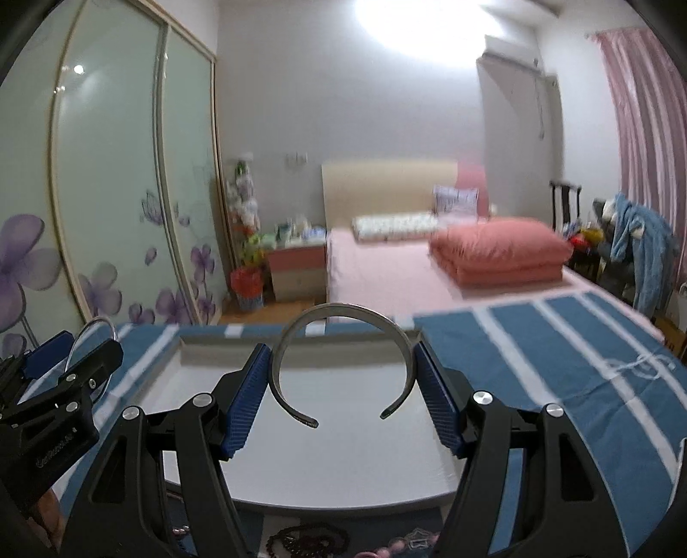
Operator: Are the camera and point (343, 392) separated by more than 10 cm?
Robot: yep
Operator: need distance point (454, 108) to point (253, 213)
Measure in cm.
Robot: 200.7 cm
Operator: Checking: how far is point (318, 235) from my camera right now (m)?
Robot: 2.032 m
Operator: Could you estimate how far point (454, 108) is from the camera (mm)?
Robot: 1884 mm
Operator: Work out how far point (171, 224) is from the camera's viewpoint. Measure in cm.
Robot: 130.5 cm
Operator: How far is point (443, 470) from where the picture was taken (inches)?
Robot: 6.3 in
